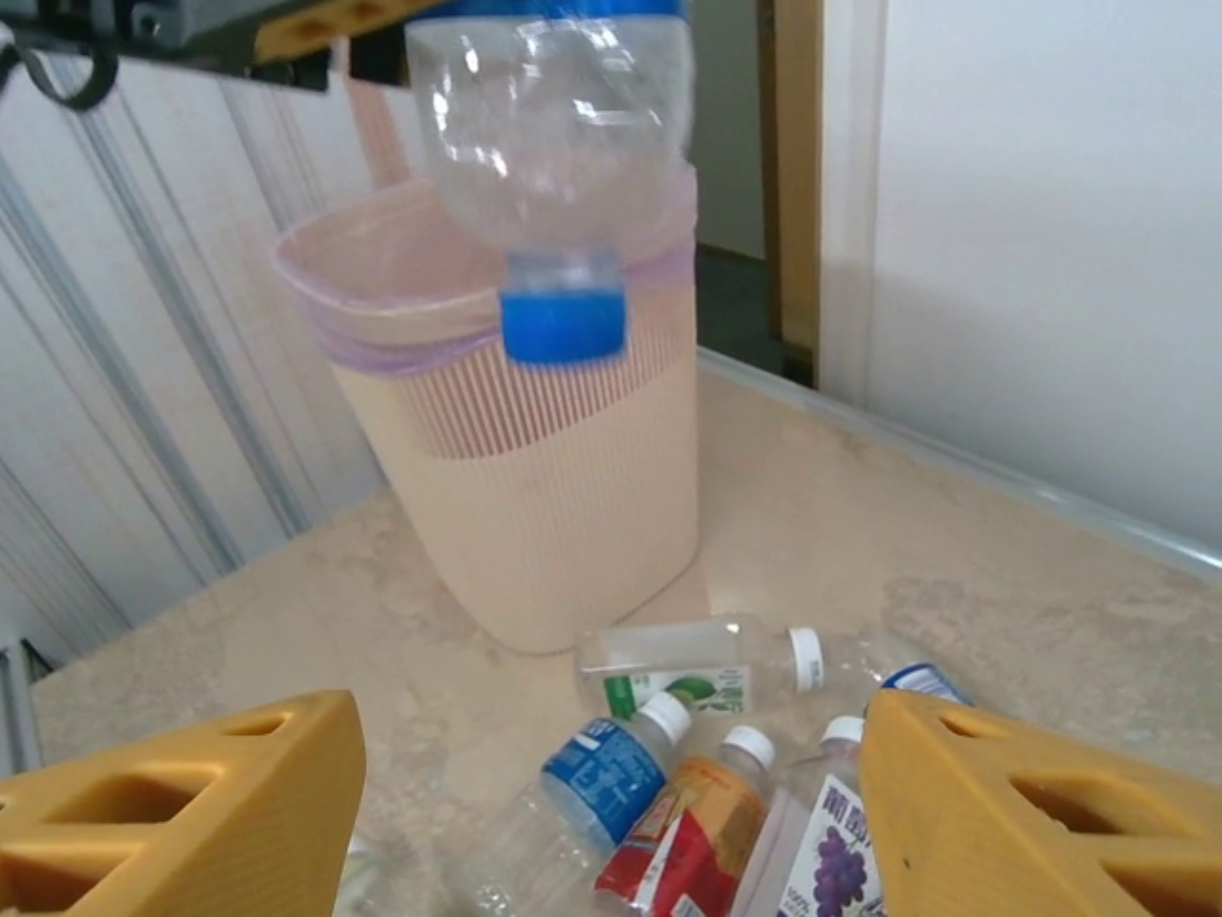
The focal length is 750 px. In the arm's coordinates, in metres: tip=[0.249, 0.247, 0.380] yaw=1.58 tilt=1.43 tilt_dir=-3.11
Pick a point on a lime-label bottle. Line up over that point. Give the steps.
Lime-label bottle: pixel (726, 669)
Spot straight below the gripper: below the image
Error right in the image: about 0.026 m
Error up in the image: about 0.256 m
Image right, in the arm's axes = (cos(yaw), sin(yaw)) = (cos(1.58), sin(1.58)) = (-0.009, 1.000)
Image up, in the arm's axes = (-sin(yaw), cos(yaw)) = (-1.000, -0.009)
Move = error right * image right + error up * image up = 0.026 * (-0.009, 1.000) + 0.256 * (-1.000, -0.009) = (-0.256, 0.024) m
Target = tip + move = (0.249, 0.247) + (-0.256, 0.024) = (-0.007, 0.271) m
Length of the move = sqrt((-0.256)^2 + 0.024^2) = 0.257 m
Lined up before moving (within 0.02 m)? 0.257 >= 0.02, so no
